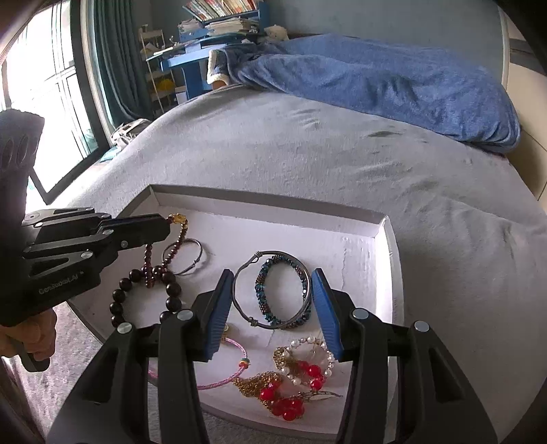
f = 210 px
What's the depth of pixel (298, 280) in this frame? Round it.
18 cm
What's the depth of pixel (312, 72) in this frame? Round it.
66 cm
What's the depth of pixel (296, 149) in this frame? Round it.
36 cm
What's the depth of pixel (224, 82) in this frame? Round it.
75 cm
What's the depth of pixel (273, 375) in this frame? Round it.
12 cm
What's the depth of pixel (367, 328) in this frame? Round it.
7 cm
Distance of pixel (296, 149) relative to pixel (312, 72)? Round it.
56 cm
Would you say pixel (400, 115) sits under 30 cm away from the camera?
No
